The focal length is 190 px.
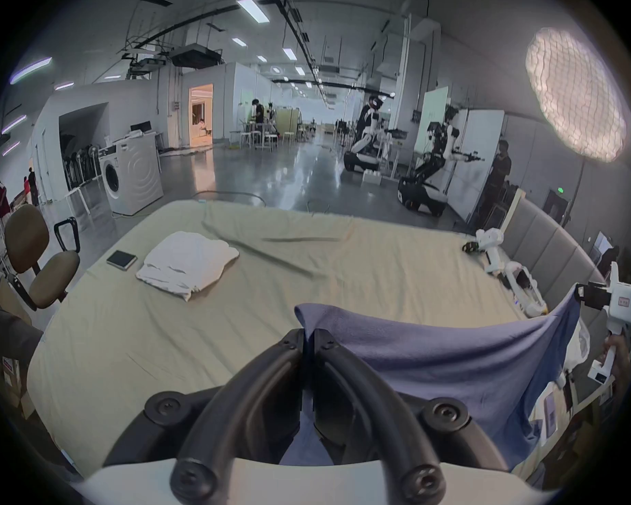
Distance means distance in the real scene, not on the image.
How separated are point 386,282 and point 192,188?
2.695 meters

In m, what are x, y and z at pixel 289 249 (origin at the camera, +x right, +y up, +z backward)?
(-0.082, 0.008, -0.605)

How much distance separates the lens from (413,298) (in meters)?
0.499

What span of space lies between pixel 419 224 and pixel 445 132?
4.001 ft

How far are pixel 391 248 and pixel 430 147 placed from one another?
93.31 inches

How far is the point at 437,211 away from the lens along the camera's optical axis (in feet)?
7.347

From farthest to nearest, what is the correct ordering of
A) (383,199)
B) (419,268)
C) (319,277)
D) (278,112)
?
(278,112), (383,199), (419,268), (319,277)

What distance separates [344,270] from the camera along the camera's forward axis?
56.0 cm

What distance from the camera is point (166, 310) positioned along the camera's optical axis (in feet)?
1.175

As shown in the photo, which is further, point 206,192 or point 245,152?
point 245,152

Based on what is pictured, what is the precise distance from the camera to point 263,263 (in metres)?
0.541

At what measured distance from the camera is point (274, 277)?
1.655ft

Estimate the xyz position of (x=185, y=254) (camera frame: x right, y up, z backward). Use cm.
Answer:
(-36.9, -0.7, -47.2)

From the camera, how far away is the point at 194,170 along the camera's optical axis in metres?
2.939

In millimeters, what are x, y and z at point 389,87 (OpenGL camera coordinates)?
(2399, 5252, -4413)

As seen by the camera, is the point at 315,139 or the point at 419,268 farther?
the point at 315,139

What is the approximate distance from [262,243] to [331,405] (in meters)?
0.585

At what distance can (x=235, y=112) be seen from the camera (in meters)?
4.744

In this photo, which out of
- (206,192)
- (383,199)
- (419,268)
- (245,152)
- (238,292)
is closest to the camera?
(238,292)

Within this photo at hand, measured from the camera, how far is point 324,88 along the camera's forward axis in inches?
185.56

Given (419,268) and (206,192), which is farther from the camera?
(206,192)

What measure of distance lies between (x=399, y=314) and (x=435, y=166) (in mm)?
2430

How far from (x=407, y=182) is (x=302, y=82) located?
5.294 metres
